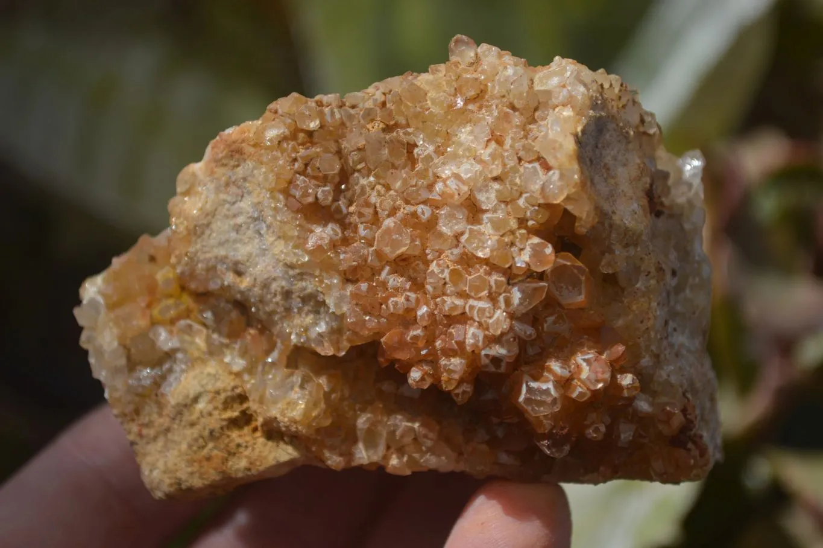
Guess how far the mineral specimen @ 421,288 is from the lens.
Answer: Roughly 5.7 inches
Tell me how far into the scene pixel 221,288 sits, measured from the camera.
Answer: Roughly 6.2 inches
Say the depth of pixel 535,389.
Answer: Roughly 5.7 inches
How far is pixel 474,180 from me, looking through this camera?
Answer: Roughly 5.6 inches
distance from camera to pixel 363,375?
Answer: Roughly 6.1 inches
